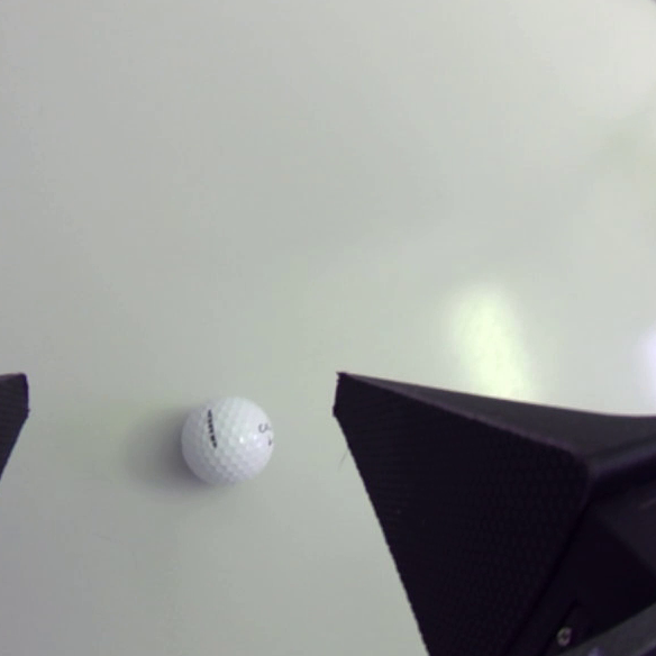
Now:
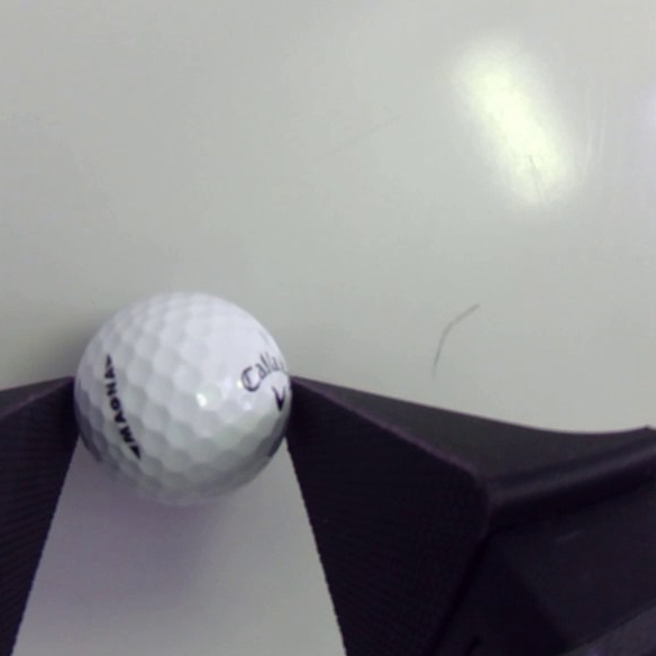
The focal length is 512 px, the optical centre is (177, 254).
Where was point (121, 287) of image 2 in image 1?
[204, 392]
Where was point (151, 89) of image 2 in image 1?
[236, 306]
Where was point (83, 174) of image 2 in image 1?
[197, 337]
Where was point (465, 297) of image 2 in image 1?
hidden
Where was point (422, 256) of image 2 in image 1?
hidden
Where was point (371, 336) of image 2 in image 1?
[314, 439]
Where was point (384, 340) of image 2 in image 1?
[320, 442]
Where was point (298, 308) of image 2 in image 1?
[282, 419]
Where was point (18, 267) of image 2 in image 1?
[156, 372]
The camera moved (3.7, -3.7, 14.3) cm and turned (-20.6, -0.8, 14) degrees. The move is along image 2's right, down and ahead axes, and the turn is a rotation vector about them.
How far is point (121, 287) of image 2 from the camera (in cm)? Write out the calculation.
Match in image 1: (204, 392)
Lens distortion: small
Without the rotation = (204, 392) rotated by (20.6, 0.8, -14) degrees = (220, 195)
Disparity in x = 220 - 121 = 99 px
Pixels from centre = 220 - 177 = 43 px
Depth = (focal length · move right - pixels from centre · move ahead) / disparity = (512 · 3.7 - 43 · 14.3) / 99 = (1894.4 - 614.9) / 99 = 1279.5 / 99 = 12.9 cm
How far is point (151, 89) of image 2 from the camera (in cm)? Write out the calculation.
Match in image 1: (236, 306)
Lens distortion: too large to triangulate
Depth by eye ≈ 12.7 cm
